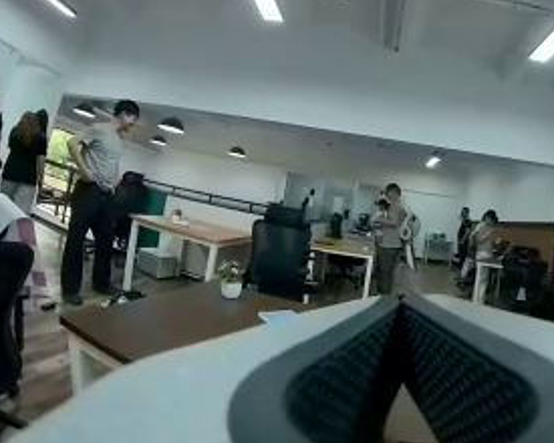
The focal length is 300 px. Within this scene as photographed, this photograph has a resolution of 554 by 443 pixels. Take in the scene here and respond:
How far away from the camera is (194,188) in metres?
6.398

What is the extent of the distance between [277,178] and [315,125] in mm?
2406

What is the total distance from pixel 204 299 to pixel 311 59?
328.4 cm

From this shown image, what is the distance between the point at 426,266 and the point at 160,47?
18.513ft

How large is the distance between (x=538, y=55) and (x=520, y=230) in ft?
10.931

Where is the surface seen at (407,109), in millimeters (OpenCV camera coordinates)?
(1493, -1305, 3177)

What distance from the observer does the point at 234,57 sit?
384.7cm

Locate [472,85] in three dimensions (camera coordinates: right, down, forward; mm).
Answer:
(2316, -1630, 2911)

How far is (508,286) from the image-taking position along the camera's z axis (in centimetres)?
277.9

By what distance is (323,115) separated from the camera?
11.447 ft

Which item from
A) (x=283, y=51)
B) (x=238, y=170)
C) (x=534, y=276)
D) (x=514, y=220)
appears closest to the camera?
(x=534, y=276)

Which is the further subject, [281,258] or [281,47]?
[281,47]

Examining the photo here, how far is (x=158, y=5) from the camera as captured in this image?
411.5 centimetres

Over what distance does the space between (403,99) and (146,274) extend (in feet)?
12.247

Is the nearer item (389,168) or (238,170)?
(389,168)

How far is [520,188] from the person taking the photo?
3.981 metres

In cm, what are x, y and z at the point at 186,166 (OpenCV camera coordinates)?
(-187.4, -106.8, 645.6)

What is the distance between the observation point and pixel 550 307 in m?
2.519

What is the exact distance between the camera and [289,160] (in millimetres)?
5731

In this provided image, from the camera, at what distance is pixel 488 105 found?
2.859m

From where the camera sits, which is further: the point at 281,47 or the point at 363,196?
the point at 363,196

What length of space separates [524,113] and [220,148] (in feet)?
17.604

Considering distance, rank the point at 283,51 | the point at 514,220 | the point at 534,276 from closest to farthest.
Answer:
the point at 534,276
the point at 283,51
the point at 514,220
